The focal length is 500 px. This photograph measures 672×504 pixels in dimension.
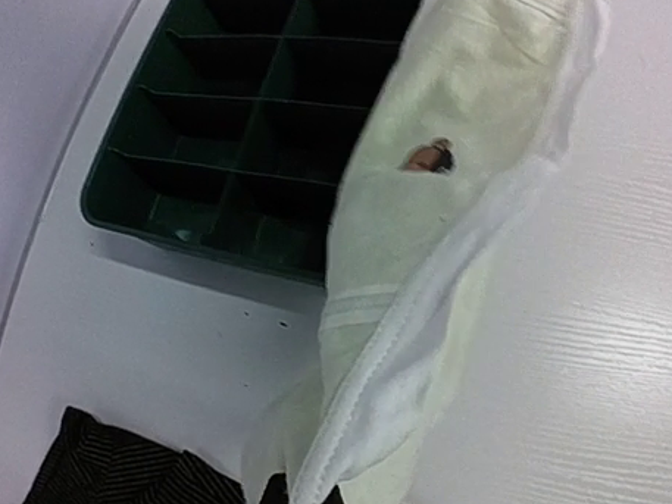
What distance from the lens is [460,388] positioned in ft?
1.08

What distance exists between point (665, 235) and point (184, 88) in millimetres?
426

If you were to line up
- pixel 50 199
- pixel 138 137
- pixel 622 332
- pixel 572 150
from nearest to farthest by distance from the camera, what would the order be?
pixel 622 332
pixel 572 150
pixel 138 137
pixel 50 199

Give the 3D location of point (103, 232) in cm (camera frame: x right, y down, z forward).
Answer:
(-22.2, -1.7, 44.4)

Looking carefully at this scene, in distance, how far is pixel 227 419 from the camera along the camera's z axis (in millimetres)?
363

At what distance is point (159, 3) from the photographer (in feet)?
1.73

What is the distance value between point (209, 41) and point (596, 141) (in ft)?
1.08

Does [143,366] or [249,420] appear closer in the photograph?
[249,420]

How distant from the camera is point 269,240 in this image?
0.40m

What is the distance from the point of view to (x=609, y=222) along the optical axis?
0.33 meters

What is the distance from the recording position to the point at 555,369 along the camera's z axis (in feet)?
1.04

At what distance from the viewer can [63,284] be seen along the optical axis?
0.44 metres

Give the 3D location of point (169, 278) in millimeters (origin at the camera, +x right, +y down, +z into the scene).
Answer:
(-141, 23, 410)

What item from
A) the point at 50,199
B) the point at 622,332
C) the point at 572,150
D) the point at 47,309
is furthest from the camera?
the point at 50,199

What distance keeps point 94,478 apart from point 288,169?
0.30 meters

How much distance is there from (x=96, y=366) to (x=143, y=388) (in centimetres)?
5.7

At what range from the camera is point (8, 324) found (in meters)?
0.45

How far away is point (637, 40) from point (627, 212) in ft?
0.56

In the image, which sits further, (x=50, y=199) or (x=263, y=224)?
(x=50, y=199)

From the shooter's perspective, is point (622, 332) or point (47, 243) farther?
point (47, 243)

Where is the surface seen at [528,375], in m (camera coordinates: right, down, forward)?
(0.133, 0.085, 0.320)

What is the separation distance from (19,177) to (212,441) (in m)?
0.35

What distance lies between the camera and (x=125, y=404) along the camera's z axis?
38.8cm
